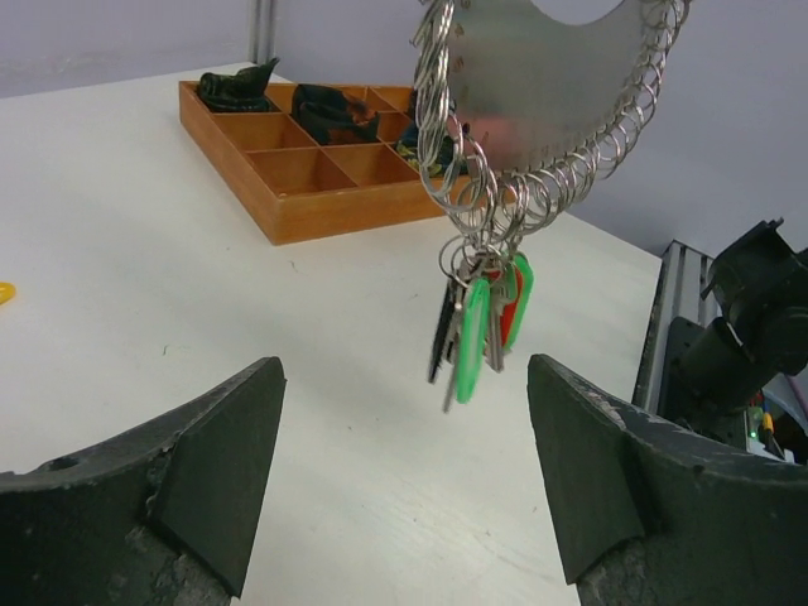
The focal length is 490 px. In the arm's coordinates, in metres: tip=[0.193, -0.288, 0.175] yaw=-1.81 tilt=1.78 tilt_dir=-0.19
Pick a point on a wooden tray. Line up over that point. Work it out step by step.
Wooden tray: at (326, 201)
Where the gripper would land: (332, 590)
Gap right in the picture ≈ -0.048 m
Gap up in the picture ≈ 0.306 m
Picture right, in the arm's axes = (cos(yaw), sin(yaw)) = (cos(-1.81), sin(-1.81)) = (-0.237, -0.972)
Picture up, in the arm's axes = (-sin(yaw), cos(yaw)) = (0.972, -0.237)
Move = gap right · picture right + gap up · picture up = -0.048 · (-0.237, -0.972) + 0.306 · (0.972, -0.237) = (0.309, -0.026) m
Goal = tip + move = (0.193, -0.288) + (0.309, -0.026) = (0.502, -0.314) m
Distance to move = √(0.309² + (-0.026)²) = 0.310 m
Already lined up (within 0.02 m)? 0.310 ≥ 0.02, so no
